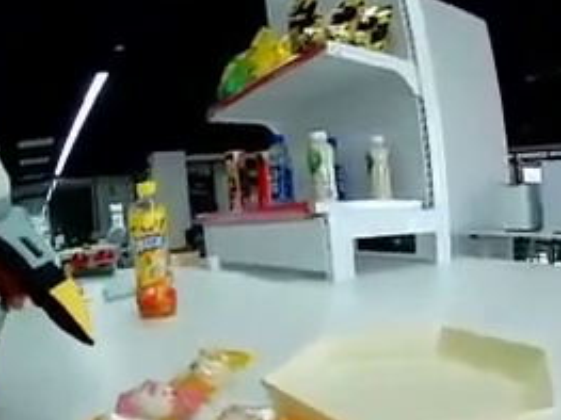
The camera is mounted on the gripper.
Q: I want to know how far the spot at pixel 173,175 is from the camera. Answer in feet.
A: 19.1 ft.
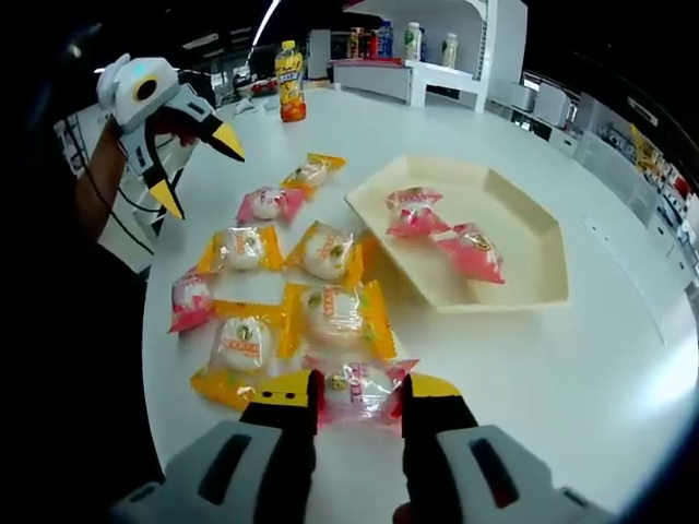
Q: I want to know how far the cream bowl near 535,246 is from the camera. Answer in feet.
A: 0.6 ft.
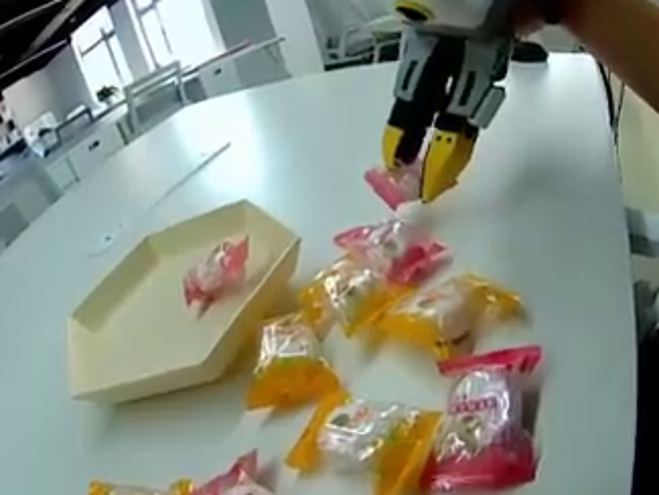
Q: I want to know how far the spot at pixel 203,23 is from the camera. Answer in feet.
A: 14.2 ft.
